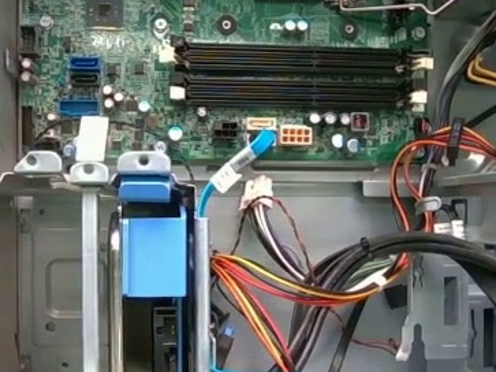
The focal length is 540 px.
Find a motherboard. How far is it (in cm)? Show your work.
Pixel: (183, 18)
Endpoints: (21, 21), (425, 21)
Apparent size = 425 - 21 = 404 px
Physical size ≈ 24.1 cm
Distance = focal length * physical size / apparent size = 540 * 24.1 / 404 = 32.2 cm
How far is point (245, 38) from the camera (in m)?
0.320
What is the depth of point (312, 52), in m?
0.320
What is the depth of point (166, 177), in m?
0.181
